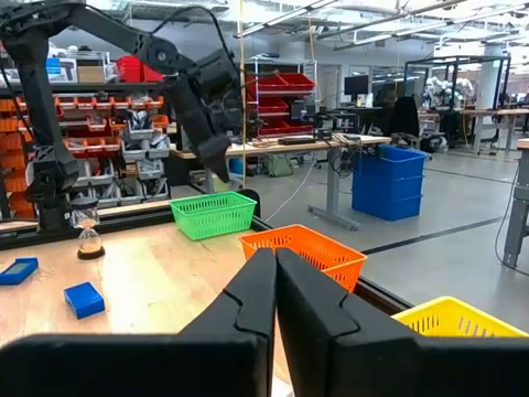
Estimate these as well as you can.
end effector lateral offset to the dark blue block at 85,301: left by 20.5 cm
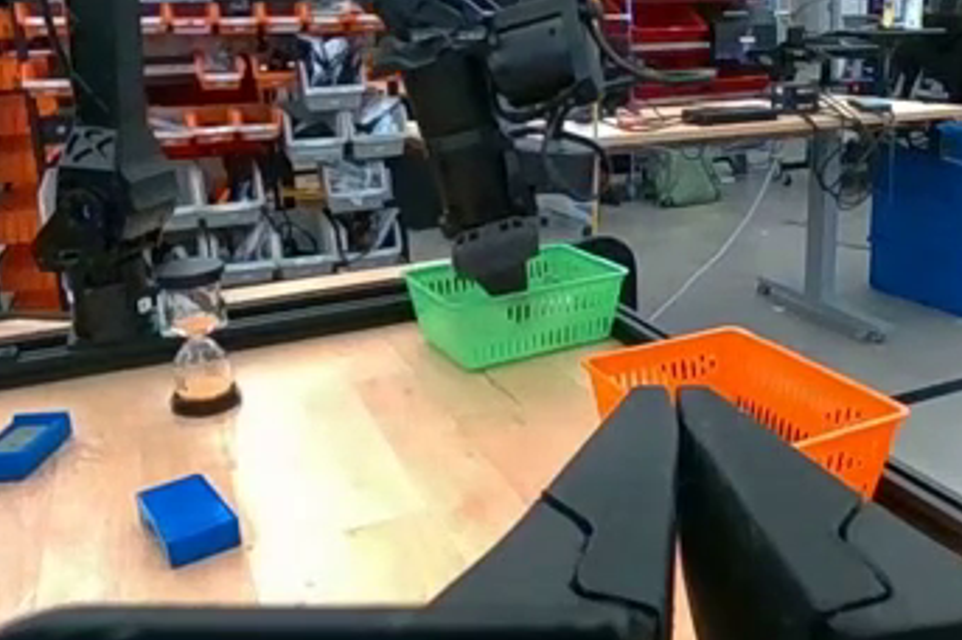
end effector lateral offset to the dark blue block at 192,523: left by 20.5 cm
